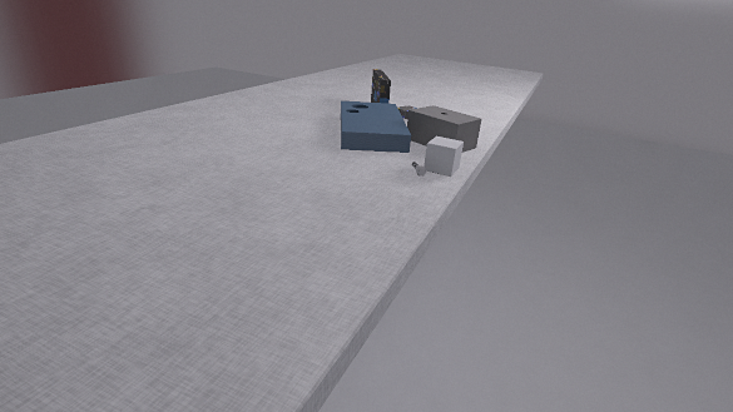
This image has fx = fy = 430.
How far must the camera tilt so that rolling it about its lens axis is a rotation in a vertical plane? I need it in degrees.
26
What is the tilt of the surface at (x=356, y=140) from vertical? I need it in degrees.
0
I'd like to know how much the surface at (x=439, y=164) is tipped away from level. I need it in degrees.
90
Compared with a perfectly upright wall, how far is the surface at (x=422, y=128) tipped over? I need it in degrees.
0
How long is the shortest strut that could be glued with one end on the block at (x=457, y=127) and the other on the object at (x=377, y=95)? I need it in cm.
12
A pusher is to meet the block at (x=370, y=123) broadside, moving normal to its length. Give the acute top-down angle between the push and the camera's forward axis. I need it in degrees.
87
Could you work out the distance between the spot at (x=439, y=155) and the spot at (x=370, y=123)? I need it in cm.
17
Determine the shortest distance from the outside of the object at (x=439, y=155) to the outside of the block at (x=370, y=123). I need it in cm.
5
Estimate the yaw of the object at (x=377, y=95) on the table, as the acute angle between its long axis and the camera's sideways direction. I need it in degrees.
83
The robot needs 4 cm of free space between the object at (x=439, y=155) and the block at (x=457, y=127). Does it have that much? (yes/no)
Yes
